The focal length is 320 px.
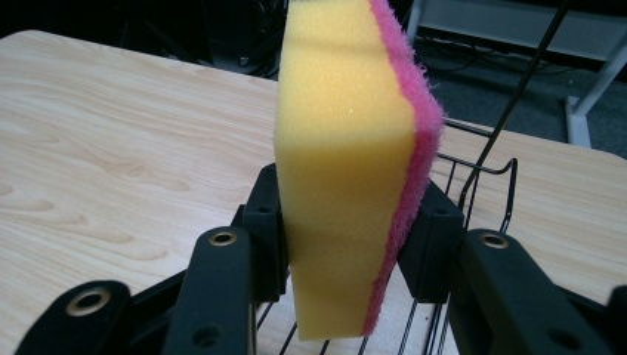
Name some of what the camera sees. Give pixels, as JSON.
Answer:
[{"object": "yellow-and-pink sponge", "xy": [348, 163]}]

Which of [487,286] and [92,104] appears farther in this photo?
[92,104]

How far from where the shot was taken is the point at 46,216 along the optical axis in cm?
25.9

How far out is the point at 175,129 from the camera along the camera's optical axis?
12.97 inches

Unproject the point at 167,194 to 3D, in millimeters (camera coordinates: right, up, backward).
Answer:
(-123, -15, -272)

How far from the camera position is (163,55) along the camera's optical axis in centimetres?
142.3

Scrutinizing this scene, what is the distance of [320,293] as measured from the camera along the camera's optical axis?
91mm

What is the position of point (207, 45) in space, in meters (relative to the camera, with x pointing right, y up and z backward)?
(-0.518, 0.651, -1.579)

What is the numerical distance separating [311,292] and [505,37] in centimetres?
156.1

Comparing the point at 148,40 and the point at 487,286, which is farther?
the point at 148,40

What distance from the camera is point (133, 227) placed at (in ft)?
0.824

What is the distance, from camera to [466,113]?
4.518ft

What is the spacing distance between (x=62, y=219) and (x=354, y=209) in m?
0.283

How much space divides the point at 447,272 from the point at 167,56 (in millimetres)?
1607

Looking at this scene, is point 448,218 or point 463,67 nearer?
point 448,218

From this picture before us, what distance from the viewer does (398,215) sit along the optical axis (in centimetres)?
7.1

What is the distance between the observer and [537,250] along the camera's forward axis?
233 mm

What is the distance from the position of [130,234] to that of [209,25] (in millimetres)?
1510
